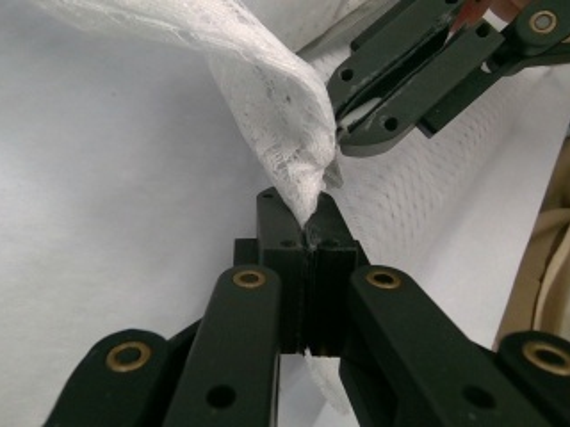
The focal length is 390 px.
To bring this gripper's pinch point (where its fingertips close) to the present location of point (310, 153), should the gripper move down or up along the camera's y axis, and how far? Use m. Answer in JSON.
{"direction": "up", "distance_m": 0.022}

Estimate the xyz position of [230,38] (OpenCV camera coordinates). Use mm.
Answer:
(-11, -36, 78)

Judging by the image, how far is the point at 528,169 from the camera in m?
0.223

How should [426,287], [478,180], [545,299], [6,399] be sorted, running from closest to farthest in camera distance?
1. [6,399]
2. [426,287]
3. [478,180]
4. [545,299]

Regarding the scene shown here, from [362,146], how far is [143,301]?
76mm

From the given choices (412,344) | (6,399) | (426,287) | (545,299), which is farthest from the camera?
(545,299)

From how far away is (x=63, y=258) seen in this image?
105 mm

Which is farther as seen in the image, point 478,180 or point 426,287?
point 478,180

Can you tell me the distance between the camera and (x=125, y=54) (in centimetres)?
12.6

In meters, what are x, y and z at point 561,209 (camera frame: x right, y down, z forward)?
(0.191, -0.003, 0.282)

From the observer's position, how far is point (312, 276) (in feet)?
0.272

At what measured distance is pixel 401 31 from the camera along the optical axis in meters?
0.097

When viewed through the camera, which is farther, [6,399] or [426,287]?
[426,287]

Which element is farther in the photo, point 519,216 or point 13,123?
point 519,216

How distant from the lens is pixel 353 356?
7.8cm

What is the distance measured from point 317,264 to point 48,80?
100 mm

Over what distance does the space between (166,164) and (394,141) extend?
71 mm

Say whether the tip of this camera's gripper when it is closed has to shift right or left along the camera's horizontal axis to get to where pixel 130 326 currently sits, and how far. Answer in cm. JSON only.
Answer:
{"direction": "left", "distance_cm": 4.5}

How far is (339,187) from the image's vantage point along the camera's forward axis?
0.500ft

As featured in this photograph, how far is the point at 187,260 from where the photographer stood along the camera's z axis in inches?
4.79

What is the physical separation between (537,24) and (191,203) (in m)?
0.102

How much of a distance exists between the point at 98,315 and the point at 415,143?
0.490 feet

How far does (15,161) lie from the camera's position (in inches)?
4.11

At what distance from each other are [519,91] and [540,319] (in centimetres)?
14.3

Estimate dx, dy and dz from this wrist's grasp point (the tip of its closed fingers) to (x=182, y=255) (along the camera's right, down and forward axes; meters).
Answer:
(-0.033, 0.006, 0.007)

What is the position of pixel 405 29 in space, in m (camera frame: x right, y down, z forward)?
(0.029, -0.045, 0.097)

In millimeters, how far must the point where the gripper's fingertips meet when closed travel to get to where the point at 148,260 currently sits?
43
